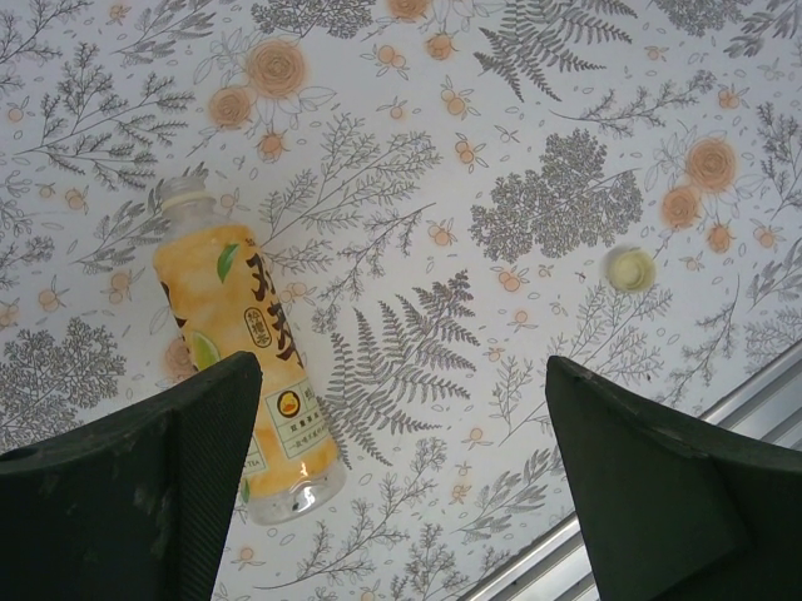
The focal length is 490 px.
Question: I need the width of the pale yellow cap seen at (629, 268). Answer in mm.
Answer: 36 mm

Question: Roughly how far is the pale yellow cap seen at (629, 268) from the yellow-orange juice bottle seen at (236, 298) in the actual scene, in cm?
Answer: 27.5 cm

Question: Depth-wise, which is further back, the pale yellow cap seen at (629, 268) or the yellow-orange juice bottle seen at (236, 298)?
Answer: the pale yellow cap

